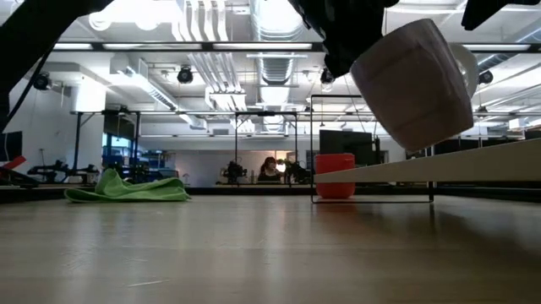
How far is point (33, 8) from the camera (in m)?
0.362
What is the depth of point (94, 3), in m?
0.398
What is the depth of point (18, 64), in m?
0.379
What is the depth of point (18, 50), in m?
0.367
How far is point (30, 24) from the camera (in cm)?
35.9
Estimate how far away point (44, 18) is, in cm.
36.6
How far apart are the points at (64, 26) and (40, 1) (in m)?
0.038
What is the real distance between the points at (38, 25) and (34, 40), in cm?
2.2
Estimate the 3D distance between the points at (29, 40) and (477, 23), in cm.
60.5
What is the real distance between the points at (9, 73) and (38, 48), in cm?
5.0
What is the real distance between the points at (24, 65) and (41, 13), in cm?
8.0
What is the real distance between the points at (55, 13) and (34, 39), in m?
0.045
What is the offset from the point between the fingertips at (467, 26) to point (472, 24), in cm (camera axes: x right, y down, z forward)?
0.8, -0.3, -0.1
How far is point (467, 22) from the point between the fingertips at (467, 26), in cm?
1.0
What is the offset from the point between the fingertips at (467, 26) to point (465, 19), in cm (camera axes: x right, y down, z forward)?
-0.7, -0.6, -0.7
